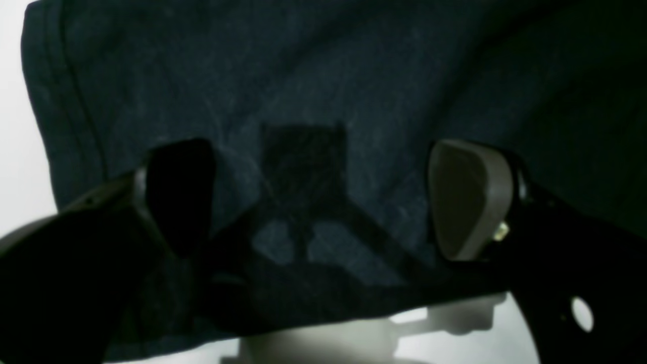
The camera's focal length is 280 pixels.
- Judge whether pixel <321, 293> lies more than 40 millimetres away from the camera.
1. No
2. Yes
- 2
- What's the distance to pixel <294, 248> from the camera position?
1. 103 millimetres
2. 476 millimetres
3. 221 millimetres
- 1
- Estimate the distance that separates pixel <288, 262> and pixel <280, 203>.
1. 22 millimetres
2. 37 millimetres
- 1
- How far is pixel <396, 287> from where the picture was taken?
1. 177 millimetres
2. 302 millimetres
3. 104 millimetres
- 3
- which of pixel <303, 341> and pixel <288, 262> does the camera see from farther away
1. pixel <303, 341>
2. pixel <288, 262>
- 1
